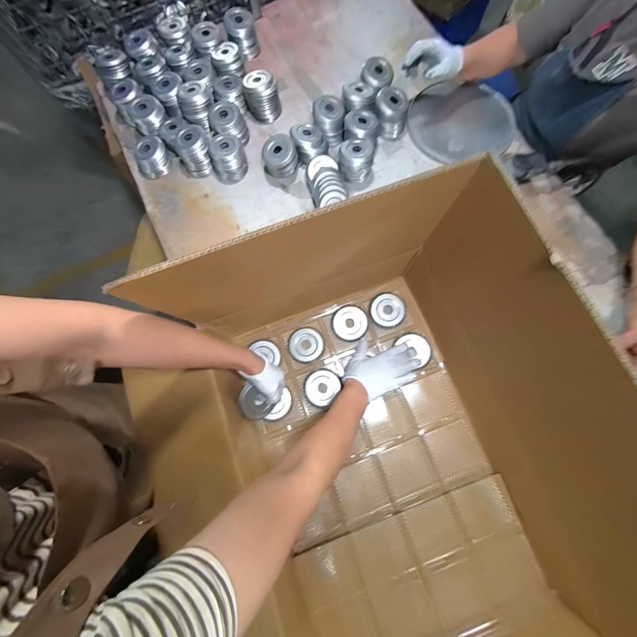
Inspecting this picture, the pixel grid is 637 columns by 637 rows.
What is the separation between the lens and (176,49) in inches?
31.58

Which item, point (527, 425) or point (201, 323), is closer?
point (201, 323)

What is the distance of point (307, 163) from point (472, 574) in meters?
1.03

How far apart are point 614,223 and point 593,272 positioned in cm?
143.1

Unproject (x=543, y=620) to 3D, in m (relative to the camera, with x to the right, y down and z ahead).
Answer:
(0.390, 0.521, 0.466)

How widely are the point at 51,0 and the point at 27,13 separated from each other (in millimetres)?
118

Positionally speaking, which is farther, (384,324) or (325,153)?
(325,153)

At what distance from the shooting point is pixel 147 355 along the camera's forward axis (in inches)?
13.77

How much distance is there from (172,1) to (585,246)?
67.01 inches

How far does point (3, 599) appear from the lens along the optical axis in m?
0.15

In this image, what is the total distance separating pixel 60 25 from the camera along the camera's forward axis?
3.809ft

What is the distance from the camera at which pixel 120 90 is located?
773 millimetres

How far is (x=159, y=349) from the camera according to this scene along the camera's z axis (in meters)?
0.35

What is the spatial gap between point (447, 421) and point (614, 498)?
0.879ft

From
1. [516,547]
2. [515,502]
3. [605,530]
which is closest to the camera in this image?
[605,530]

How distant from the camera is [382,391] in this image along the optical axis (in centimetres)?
57.1

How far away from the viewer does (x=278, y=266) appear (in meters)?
0.44

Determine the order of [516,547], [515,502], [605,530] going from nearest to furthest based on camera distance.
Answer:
[605,530], [515,502], [516,547]

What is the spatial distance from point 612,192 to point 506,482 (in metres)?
1.90

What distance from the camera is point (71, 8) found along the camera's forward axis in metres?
1.19

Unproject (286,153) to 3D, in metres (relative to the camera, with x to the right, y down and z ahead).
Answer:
(-0.081, -0.413, 0.675)

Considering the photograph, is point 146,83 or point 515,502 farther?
point 146,83

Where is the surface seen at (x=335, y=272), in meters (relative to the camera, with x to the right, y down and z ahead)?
(0.030, -0.083, 0.483)
